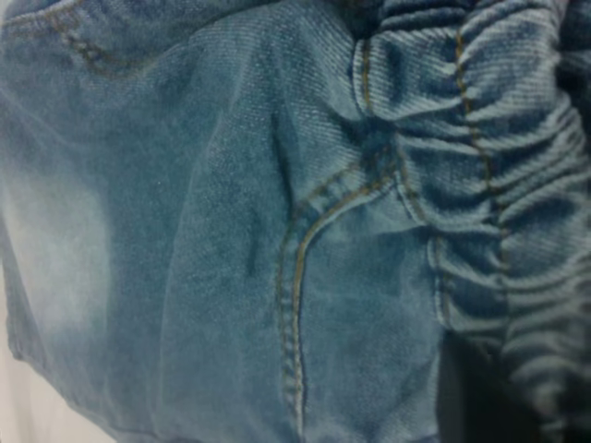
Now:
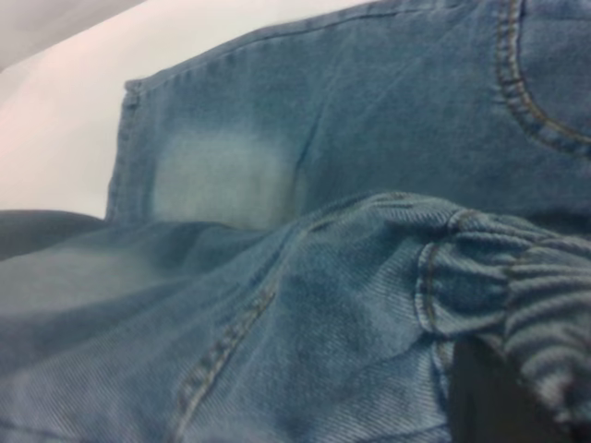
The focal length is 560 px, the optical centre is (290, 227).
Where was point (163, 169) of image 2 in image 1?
out of view
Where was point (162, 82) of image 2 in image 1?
out of view
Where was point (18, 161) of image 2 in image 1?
out of view
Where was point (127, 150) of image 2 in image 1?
out of view
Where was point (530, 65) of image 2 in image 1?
out of view
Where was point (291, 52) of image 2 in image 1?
out of view
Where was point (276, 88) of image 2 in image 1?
out of view
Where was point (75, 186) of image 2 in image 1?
out of view
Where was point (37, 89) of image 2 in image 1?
out of view
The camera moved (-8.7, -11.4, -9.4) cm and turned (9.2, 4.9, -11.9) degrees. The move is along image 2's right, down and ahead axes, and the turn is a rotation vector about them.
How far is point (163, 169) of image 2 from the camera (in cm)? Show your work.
Match in image 1: out of view, so can't triangulate
Depth by eye ≈ 48.4 cm
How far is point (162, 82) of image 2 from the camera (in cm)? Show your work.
Match in image 1: out of view, so can't triangulate
Depth by eye ≈ 50.5 cm
